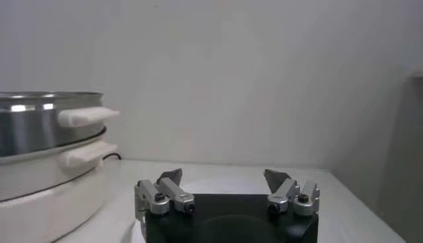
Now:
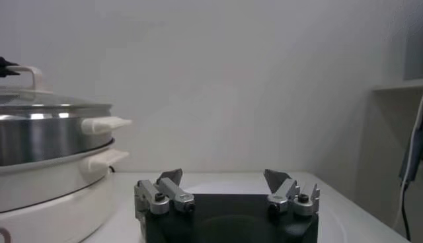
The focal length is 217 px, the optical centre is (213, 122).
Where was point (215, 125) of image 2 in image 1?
[222, 115]
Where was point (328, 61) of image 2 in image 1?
[355, 43]
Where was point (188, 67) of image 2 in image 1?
[193, 51]
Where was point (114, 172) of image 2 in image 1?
[119, 158]
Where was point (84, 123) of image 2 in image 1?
[61, 115]
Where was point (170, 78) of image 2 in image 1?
[175, 64]
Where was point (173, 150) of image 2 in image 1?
[178, 139]
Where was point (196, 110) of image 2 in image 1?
[202, 98]
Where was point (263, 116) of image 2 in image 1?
[275, 106]
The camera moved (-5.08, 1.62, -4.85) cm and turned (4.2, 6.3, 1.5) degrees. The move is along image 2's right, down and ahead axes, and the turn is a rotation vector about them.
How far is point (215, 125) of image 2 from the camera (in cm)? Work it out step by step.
Match in image 1: (222, 115)
Lens distortion: small
Without the rotation = (222, 115) rotated by (-4.2, -6.3, -1.5) degrees = (198, 131)
Disparity in x = 198 - 215 = -17 px
Pixels from centre = 198 - 213 = -15 px
Depth = (focal length * move right - pixels from centre * move ahead) / disparity = (217 * (-5.08) - (-15) * (-4.85)) / (-17) = (-1102.36 - 72.75) / (-17) = -1175.11 / (-17) = 69.1 cm
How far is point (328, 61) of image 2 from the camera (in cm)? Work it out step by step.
Match in image 1: (355, 43)
Lens distortion: small
Without the rotation = (355, 43) rotated by (-4.2, -6.3, -1.5) degrees = (319, 62)
Disparity in x = 319 - 328 = -9 px, too small to triangulate
Estimated depth ≈ 67.6 cm
